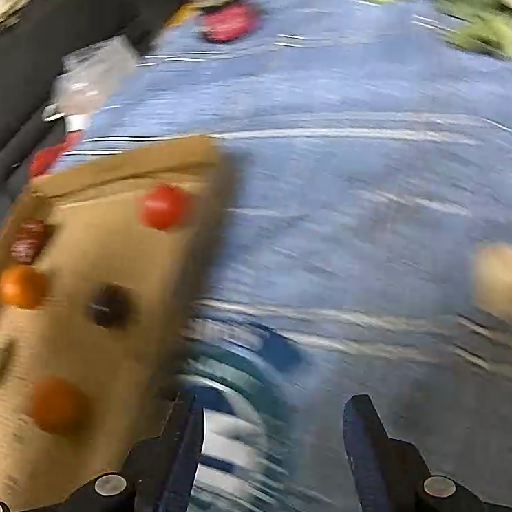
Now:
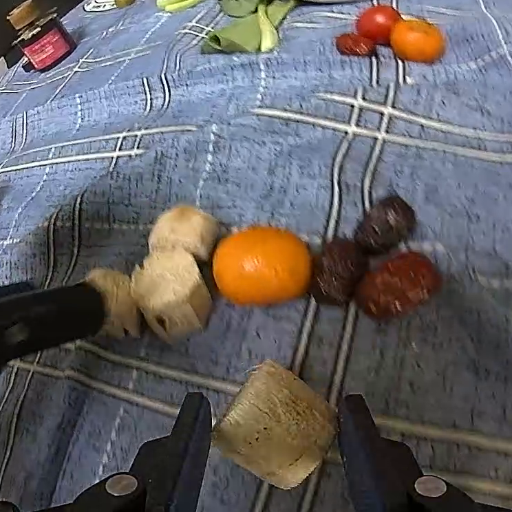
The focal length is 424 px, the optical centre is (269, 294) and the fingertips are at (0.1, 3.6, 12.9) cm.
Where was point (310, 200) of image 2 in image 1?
out of view
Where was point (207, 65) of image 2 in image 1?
[471, 62]
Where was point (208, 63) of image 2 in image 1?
[471, 61]
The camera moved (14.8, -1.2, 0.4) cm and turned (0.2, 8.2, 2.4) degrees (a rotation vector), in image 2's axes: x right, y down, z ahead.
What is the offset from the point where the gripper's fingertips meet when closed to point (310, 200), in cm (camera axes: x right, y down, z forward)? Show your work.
In image 1: out of view, so can't triangulate
Estimated depth ≈ 18.8 cm
Right of the camera = (x − centre x) × depth / focal length = (310 − 269) × 18.8 / 424 = 1.8 cm
Down from the camera = (y − centre y) × depth / focal length = (200 − 294) × 18.8 / 424 = -4.2 cm
Offset = (right, down, depth) − fingertips = (1.8, -4.2, 18.8) − (0.1, 3.6, 12.9) = (1.7, -7.8, 5.9) cm
Is that point where the fingertips would close? no
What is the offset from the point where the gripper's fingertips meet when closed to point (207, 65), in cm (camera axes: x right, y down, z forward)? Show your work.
In image 1: (471, 62)
Lens distortion: too large to triangulate
Estimated depth ≈ 25.6 cm
Right of the camera ≈ -4.3 cm
Down from the camera ≈ -15.6 cm
Offset = (right, down, depth) − fingertips = (-4.3, -15.6, 25.6) − (0.1, 3.6, 12.9) = (-4.4, -19.2, 12.7) cm
Is that point where the fingertips would close? no
